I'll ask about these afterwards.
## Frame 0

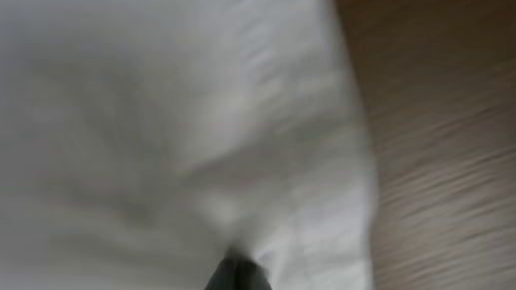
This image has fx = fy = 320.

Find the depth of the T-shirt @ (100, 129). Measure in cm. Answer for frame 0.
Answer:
Around 9.0 centimeters.
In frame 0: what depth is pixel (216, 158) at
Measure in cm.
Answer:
Around 9.0 centimeters.
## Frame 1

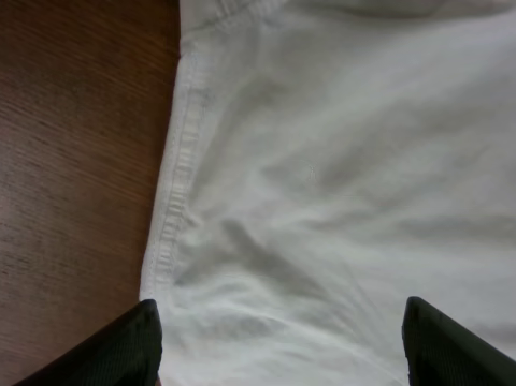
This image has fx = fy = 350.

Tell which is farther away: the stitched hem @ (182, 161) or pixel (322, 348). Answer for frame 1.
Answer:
Pixel (322, 348).
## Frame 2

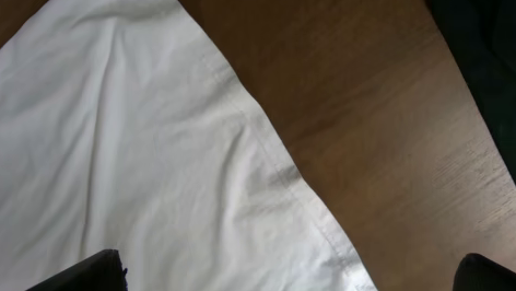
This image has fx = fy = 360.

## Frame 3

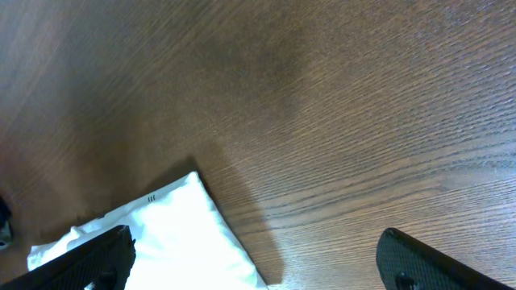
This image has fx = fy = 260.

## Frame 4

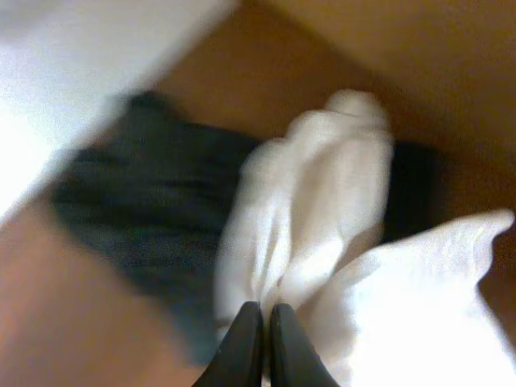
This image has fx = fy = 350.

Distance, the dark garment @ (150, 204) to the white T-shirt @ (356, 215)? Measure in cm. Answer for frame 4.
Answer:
Around 19.1 centimeters.
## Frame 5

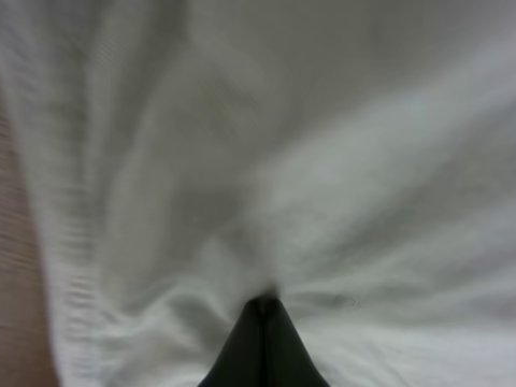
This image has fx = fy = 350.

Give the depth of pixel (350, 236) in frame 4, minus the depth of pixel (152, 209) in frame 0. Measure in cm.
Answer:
16.0 centimeters.
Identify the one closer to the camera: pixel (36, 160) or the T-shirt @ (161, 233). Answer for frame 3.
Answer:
The T-shirt @ (161, 233).
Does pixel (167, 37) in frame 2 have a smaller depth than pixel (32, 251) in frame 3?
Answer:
Yes.
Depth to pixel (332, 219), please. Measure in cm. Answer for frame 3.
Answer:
Around 20.2 centimeters.
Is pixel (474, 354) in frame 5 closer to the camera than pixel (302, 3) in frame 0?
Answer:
No.
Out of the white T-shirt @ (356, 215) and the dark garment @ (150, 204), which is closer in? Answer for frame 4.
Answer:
The white T-shirt.
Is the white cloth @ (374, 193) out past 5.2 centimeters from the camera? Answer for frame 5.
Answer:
Yes.
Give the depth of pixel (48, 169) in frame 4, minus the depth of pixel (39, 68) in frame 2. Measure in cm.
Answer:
6.8 centimeters.
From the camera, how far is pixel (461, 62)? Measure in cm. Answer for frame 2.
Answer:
Around 32.1 centimeters.
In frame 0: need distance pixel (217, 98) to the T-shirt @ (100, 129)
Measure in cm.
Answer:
Around 3.6 centimeters.
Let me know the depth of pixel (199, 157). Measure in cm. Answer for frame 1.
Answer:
Around 14.8 centimeters.
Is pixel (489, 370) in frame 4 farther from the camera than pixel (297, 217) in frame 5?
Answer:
Yes.
